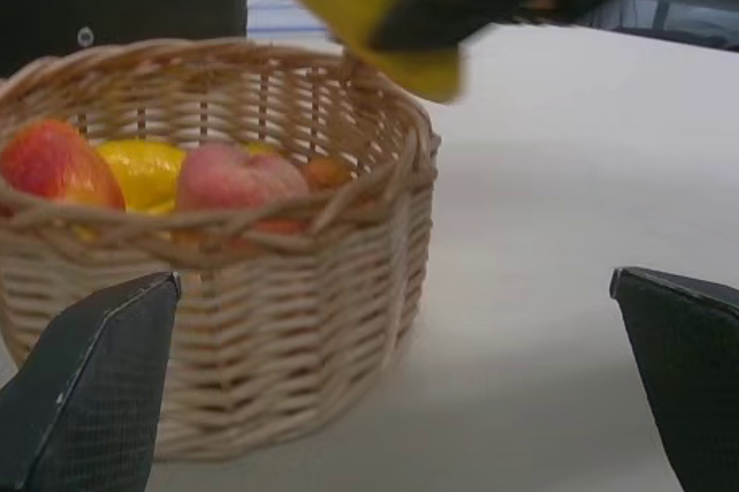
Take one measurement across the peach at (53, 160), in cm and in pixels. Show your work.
Physical span: about 4.0 cm
Opposite edges: (6, 148), (112, 175)
Apparent span = sqrt((112 - 6)^2 + (175 - 148)^2) = 109 px
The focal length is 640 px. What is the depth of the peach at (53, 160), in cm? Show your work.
Depth = focal length * physical span / apparent span = 640 * 4.0 / 109 = 23.5 cm
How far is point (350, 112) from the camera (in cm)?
32.2
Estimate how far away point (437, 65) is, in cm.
20.3
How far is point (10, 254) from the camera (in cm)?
19.7
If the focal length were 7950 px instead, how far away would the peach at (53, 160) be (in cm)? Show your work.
Depth = focal length * physical span / apparent span = 7950 * 4.0 / 109 = 291.7 cm
